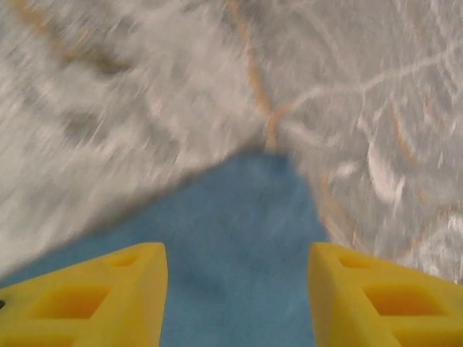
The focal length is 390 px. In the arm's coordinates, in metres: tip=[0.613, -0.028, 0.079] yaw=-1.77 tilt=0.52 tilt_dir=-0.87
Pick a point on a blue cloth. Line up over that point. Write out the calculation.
Blue cloth: at (236, 231)
Spot straight below the gripper: (188, 206)
Error right in the image ≈ 0.019 m
Error up in the image ≈ -0.012 m
Image right, in the arm's axes = (cos(yaw), sin(yaw)) = (cos(-1.77), sin(-1.77)) = (-0.198, -0.980)
Image up, in the arm's axes = (-sin(yaw), cos(yaw)) = (0.980, -0.198)
Move = error right * image right + error up * image up = 0.019 * (-0.198, -0.980) + (-0.012) * (0.980, -0.198) = (-0.016, -0.016) m
Target = tip + move = (0.613, -0.028) + (-0.016, -0.016) = (0.597, -0.044) m
Distance to move = sqrt((-0.016)^2 + (-0.016)^2) = 0.023 m
Lined up before moving (within 0.02 m)? 0.023 >= 0.02, so no
